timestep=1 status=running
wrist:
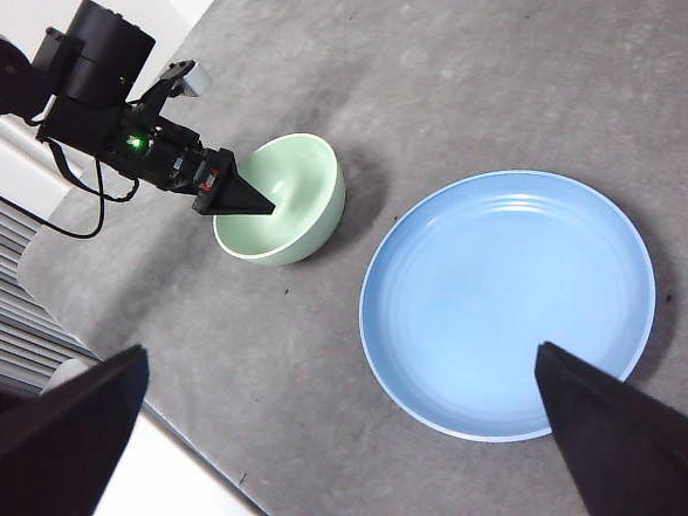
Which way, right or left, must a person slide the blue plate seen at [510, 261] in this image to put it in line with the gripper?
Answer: Left
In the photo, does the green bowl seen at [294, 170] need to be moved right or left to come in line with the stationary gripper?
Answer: Right
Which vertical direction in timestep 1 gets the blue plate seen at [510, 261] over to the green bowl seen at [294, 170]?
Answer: Up
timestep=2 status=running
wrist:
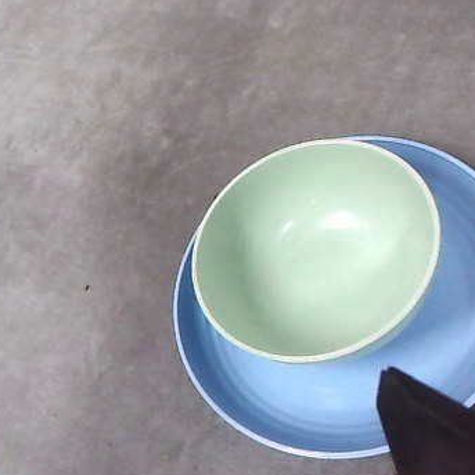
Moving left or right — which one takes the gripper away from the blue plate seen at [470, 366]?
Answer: Left
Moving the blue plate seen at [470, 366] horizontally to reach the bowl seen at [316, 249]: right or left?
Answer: Left
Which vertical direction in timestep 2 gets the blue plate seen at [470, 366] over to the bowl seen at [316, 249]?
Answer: Up
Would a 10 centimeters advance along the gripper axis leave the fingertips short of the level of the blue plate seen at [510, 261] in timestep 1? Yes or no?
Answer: Yes
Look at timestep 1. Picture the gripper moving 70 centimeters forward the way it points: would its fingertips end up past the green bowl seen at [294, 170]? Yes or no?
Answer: Yes
